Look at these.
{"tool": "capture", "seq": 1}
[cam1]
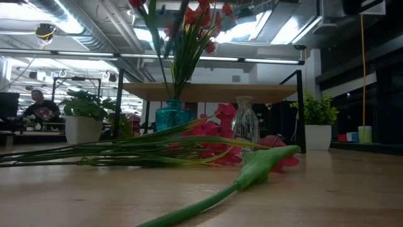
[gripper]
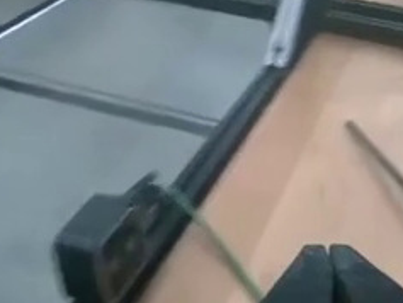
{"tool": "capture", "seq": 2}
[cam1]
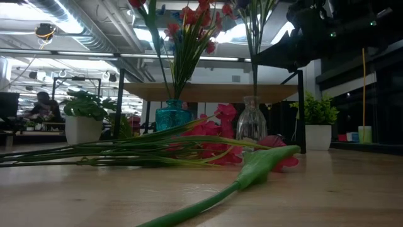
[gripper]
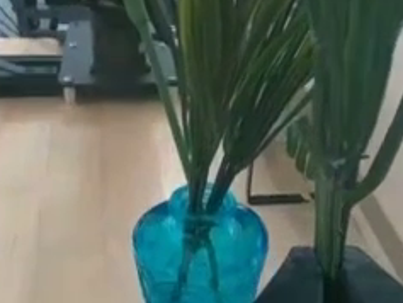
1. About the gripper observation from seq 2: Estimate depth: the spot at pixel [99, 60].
0.583 metres
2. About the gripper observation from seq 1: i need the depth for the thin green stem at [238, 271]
0.331 metres
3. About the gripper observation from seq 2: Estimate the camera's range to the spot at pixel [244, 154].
0.234 metres
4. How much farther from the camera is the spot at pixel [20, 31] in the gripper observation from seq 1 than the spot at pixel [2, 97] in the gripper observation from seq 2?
1.932 metres
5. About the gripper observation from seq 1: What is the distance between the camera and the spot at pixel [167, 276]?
0.331 metres
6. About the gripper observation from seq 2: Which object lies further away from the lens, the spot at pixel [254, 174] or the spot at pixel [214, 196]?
the spot at pixel [254, 174]
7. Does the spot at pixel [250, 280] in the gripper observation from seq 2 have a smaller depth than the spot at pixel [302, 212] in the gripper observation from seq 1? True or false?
true
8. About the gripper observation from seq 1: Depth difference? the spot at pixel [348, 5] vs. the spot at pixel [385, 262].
0.294 metres
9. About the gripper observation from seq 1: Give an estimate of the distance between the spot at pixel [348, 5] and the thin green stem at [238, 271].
0.408 metres
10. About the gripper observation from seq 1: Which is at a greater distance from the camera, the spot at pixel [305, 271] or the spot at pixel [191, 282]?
the spot at pixel [191, 282]
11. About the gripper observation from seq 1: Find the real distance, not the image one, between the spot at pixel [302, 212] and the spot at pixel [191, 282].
0.096 metres
